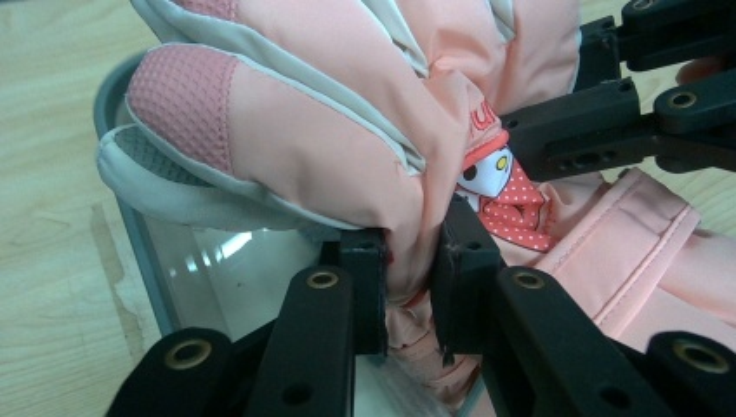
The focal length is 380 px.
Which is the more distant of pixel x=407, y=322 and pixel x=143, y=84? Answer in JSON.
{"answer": "pixel x=407, y=322"}
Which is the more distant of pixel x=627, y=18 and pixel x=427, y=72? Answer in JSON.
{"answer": "pixel x=627, y=18"}
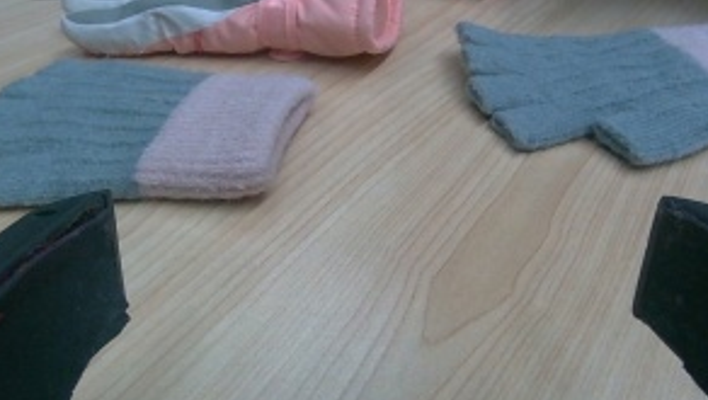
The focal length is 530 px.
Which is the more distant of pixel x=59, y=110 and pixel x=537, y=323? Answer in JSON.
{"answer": "pixel x=59, y=110"}
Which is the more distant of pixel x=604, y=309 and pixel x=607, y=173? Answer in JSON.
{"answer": "pixel x=607, y=173"}
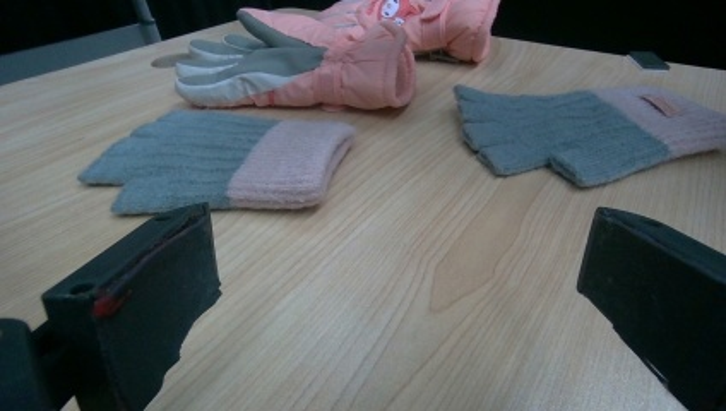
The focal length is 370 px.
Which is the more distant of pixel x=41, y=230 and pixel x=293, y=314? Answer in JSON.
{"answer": "pixel x=41, y=230"}
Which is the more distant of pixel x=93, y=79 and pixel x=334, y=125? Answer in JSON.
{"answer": "pixel x=93, y=79"}
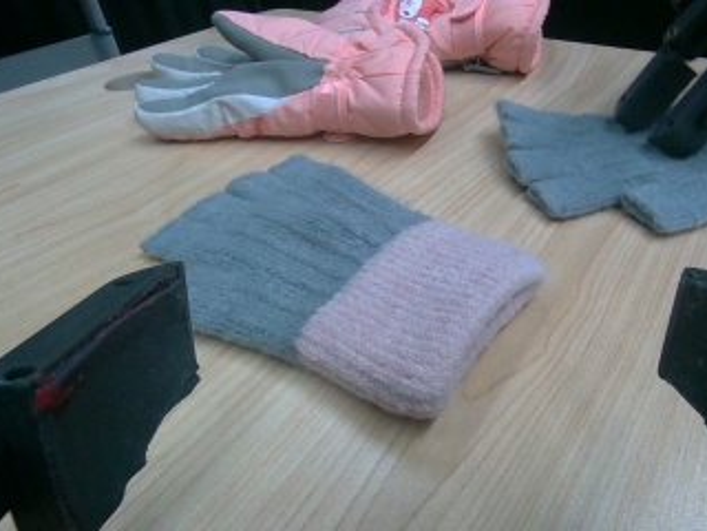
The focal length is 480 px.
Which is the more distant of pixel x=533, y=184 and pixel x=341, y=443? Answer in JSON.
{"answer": "pixel x=533, y=184"}
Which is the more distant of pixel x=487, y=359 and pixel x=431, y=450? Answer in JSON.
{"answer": "pixel x=487, y=359"}
